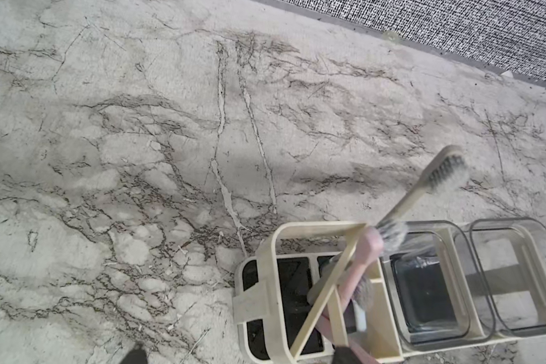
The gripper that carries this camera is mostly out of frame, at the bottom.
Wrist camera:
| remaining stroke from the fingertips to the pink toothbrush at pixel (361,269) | 0.084 metres |
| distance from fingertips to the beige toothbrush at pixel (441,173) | 0.121 metres |
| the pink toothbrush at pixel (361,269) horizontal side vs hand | right |
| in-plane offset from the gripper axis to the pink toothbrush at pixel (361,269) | 0.072 metres right; 0.042 metres down |
